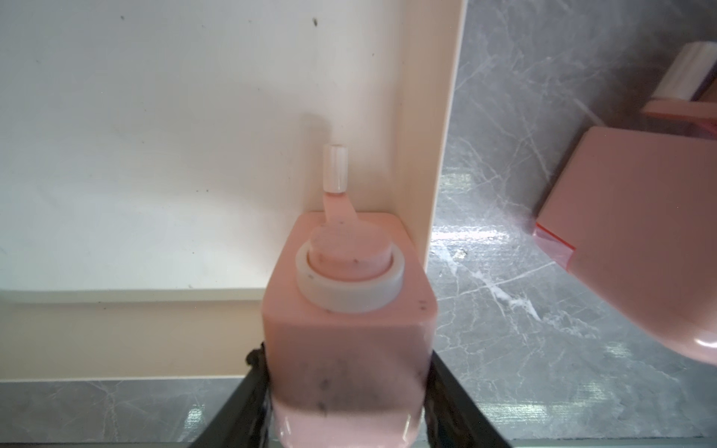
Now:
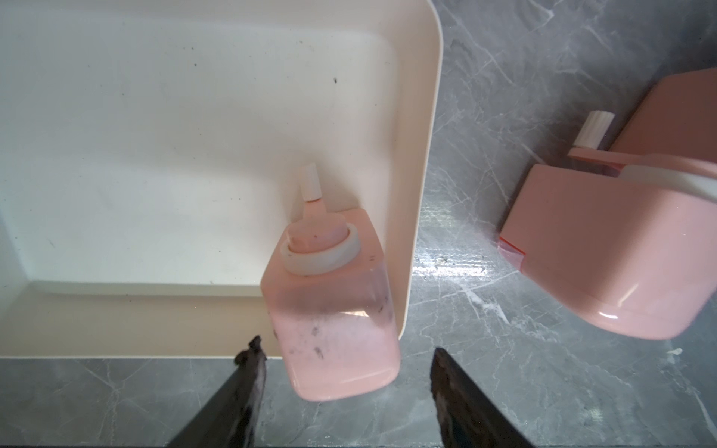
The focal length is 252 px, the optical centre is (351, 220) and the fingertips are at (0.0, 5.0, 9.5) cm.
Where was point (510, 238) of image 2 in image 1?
[552, 226]
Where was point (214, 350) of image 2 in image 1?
[205, 364]
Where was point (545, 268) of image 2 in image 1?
[605, 270]
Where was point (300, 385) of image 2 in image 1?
[292, 437]
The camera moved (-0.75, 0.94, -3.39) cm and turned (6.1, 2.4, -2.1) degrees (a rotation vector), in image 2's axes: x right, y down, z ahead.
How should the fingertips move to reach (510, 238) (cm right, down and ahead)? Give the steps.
Match in image 1: (552, 226)
Lens distortion: small
Corrected for the turn = (552, 226) rotated by (-6.1, -2.4, 2.1) degrees = (536, 259)
Shift in x = 536 - 510 = 26 px
Pixels from centre = 536 - 351 = 185 px
Depth = (focal length * move right - pixels from centre * move ahead) / shift = (252 * (-0.75) - 185 * (-3.39)) / 26 = (-189 - (-627.15)) / 26 = 438.15 / 26 = 16.9 cm
Right of the camera = (x - centre x) * depth / focal length = (510 - 351) * 16.9 / 252 = 10.7 cm
Down from the camera = (y - centre y) * depth / focal length = (238 - 220) * 16.9 / 252 = 1.2 cm
From the fingertips = (right, down, depth) - fingertips = (10.7, 1.2, 16.9) - (0.0, 5.0, 9.5) = (10.7, -3.8, 7.4) cm
If I closed now, would that point be between the fingertips? no
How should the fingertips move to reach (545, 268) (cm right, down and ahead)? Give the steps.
Match in image 1: (605, 270)
Lens distortion: small
Corrected for the turn = (605, 270) rotated by (-6.1, -2.4, 2.1) degrees = (589, 305)
Shift in x = 589 - 545 = 44 px
Pixels from centre = 589 - 351 = 238 px
Depth = (focal length * move right - pixels from centre * move ahead) / shift = (252 * (-0.75) - 238 * (-3.39)) / 44 = (-189 - (-806.82)) / 44 = 617.82 / 44 = 14.0 cm
Right of the camera ≈ 10.8 cm
Down from the camera ≈ 2.5 cm
From the fingertips = (right, down, depth) - fingertips = (10.8, 2.5, 14.0) - (0.0, 5.0, 9.5) = (10.8, -2.5, 4.5) cm
If I closed now, would that point be between the fingertips? no
